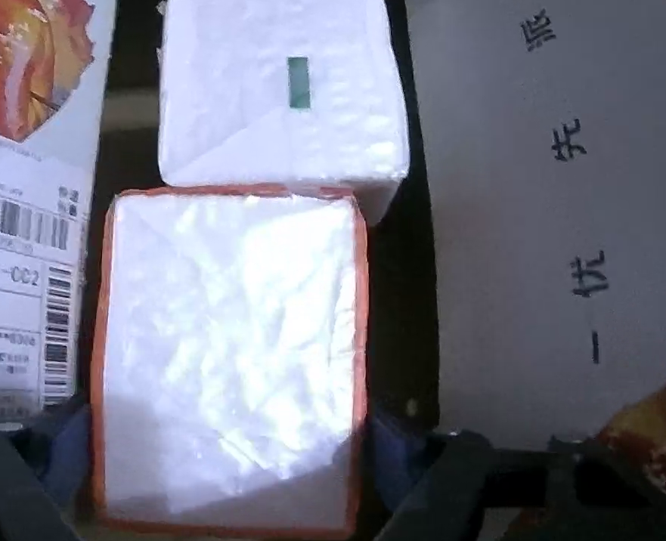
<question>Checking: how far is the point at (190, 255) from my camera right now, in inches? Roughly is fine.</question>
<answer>Close to 5 inches.</answer>
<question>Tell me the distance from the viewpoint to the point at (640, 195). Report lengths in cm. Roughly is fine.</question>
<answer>It's about 10 centimeters away.</answer>
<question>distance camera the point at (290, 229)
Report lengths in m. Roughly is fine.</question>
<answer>It's 0.12 meters away.</answer>
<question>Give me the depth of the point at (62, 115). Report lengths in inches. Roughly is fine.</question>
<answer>The depth is 5 inches.</answer>
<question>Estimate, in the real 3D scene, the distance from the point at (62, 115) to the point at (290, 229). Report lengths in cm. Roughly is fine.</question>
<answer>It comes to 7 centimeters.</answer>
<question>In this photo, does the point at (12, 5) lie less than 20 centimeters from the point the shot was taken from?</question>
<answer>Yes.</answer>
